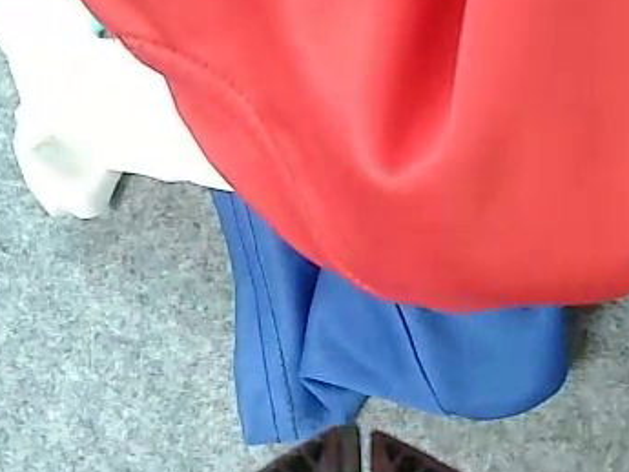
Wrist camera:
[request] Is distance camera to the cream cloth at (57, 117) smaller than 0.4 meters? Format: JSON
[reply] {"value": true}
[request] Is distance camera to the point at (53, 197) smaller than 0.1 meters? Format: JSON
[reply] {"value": false}
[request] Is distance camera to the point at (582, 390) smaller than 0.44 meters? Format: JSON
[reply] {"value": true}
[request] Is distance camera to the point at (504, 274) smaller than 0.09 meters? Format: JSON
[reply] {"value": false}
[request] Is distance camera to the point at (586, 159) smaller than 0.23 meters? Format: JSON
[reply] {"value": true}
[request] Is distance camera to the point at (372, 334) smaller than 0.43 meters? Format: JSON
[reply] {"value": true}
